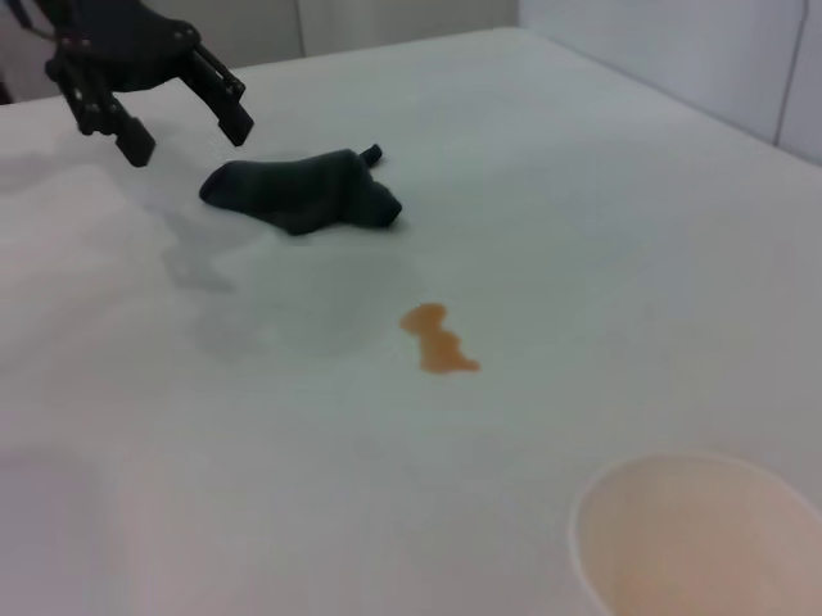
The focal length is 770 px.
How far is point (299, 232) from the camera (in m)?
0.506
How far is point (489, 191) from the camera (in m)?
0.552
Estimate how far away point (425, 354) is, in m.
0.401
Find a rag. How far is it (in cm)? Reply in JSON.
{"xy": [305, 191], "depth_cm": 50.7}
